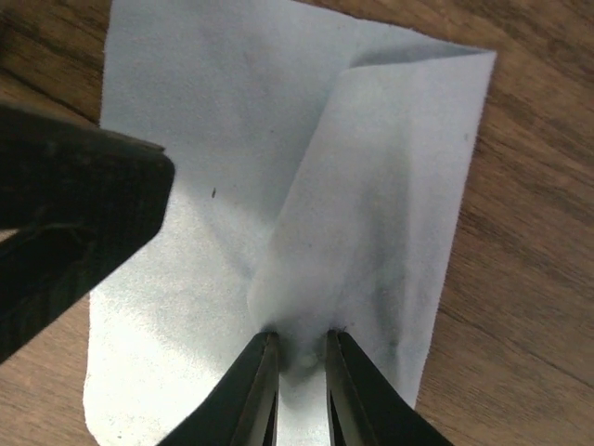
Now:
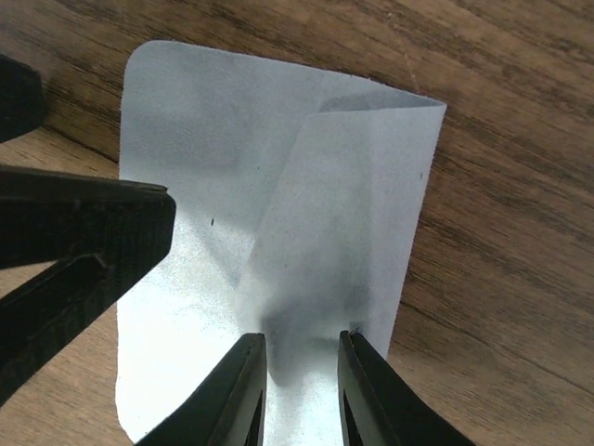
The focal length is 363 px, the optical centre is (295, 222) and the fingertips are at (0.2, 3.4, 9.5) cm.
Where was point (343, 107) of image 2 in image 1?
[380, 61]
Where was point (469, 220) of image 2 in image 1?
[494, 207]
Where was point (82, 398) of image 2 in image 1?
[33, 399]
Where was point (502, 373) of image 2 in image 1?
[510, 369]
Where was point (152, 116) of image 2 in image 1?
[145, 63]
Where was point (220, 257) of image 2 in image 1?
[221, 235]
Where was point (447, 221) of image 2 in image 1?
[471, 207]
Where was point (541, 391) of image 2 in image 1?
[546, 387]
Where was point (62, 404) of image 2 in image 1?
[8, 407]
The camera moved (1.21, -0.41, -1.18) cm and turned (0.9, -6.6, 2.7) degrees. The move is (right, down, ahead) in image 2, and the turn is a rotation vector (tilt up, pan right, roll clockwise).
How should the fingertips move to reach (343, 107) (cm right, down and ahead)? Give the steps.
Same point in image 1: (380, 61)
Lens distortion: small
Without the rotation = (380, 61) rotated by (-0.9, 6.6, -2.7) degrees = (417, 58)
Disparity in x = 417 − 343 = 74 px
Pixels from centre = 417 − 295 = 122 px
Depth = (focal length × move right − pixels from centre × move ahead) ÷ disparity = (363 × 1.21 − 122 × (-1.18)) ÷ 74 = (439.23 − (-143.96)) ÷ 74 = 583.19 ÷ 74 = 7.9 cm
Right of the camera = (x − centre x) × depth ÷ focal length = (343 − 295) × 7.9 ÷ 363 = 1.0 cm
Down from the camera = (y − centre y) × depth ÷ focal length = (107 − 222) × 7.9 ÷ 363 = -2.5 cm
From the fingertips = (right, down, depth) − fingertips = (1.0, -2.5, 7.9) − (0.2, 3.4, 9.5) = (0.8, -5.9, -1.6) cm
Between the fingers? no
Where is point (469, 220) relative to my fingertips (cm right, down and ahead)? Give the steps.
Same point in image 1: (494, 207)
Lens distortion: small
Without the rotation = (494, 207) rotated by (-0.9, 6.6, -2.7) degrees = (551, 201)
Disparity in x = 551 − 469 = 82 px
Pixels from centre = 551 − 295 = 256 px
Depth = (focal length × move right − pixels from centre × move ahead) ÷ disparity = (363 × 1.21 − 256 × (-1.18)) ÷ 82 = (439.23 − (-302.08)) ÷ 82 = 741.31 ÷ 82 = 9.0 cm
Right of the camera = (x − centre x) × depth ÷ focal length = (469 − 295) × 9.0 ÷ 363 = 4.3 cm
Down from the camera = (y − centre y) × depth ÷ focal length = (220 − 222) × 9.0 ÷ 363 = 0.0 cm
From the fingertips = (right, down, depth) − fingertips = (4.3, 0.0, 9.0) − (0.2, 3.4, 9.5) = (4.1, -3.4, -0.5) cm
Between the fingers? no
